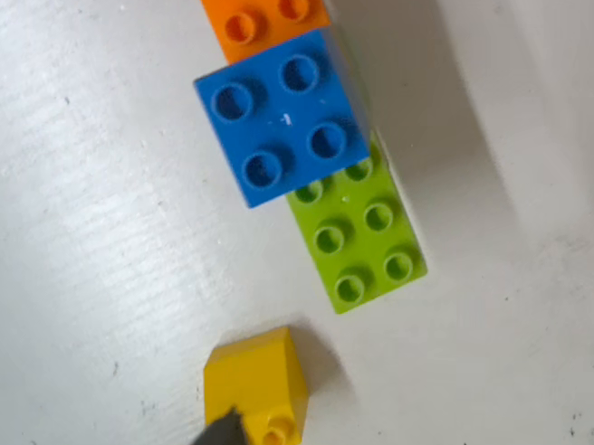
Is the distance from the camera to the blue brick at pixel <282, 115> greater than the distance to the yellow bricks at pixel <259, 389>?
no
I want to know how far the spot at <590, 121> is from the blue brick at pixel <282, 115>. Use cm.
15.6 cm
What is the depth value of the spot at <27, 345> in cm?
27.9 cm
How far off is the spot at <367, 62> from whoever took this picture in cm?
23.8 cm
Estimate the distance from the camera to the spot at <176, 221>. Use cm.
26.1 cm
